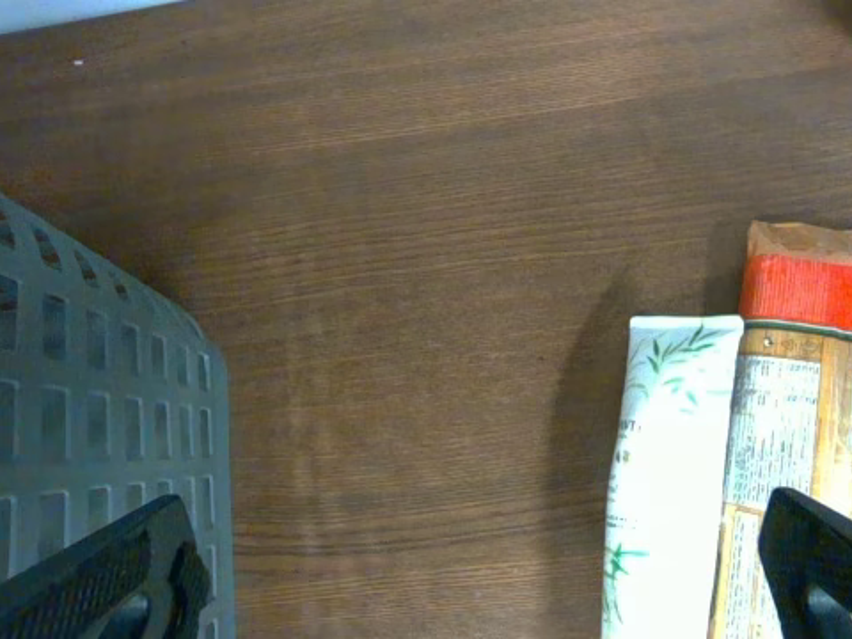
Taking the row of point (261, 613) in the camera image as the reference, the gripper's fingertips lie above it.
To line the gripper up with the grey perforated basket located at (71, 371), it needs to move 155 mm left.
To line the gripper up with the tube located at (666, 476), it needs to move 96 mm right.
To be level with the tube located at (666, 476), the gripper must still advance 160 mm.
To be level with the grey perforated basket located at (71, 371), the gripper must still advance 115 mm.
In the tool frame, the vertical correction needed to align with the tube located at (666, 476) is 130 mm down.
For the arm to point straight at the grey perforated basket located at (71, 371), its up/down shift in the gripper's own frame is 40 mm down.
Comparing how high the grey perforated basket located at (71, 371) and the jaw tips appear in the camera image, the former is higher.
